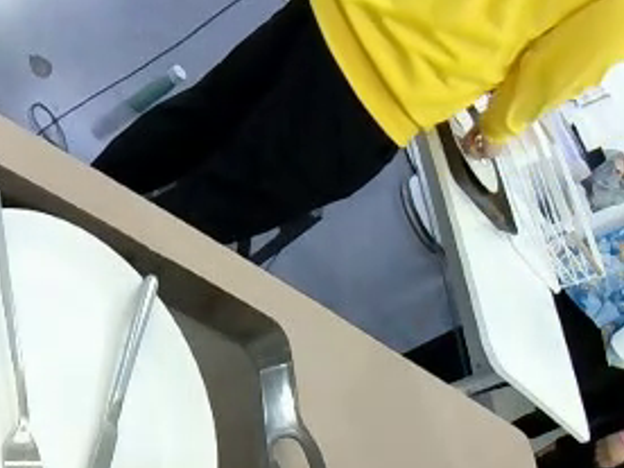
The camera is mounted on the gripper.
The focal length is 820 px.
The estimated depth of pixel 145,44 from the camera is 2.374 m.
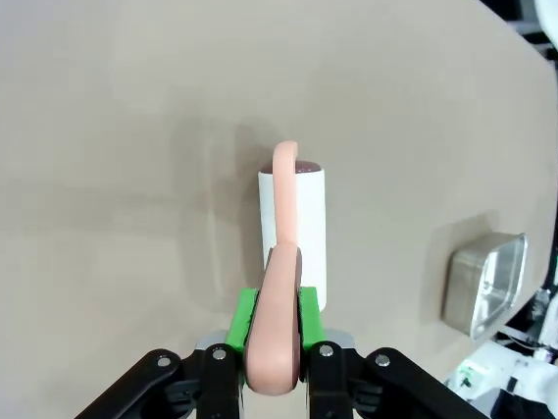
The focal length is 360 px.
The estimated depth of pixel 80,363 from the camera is 0.195 m.
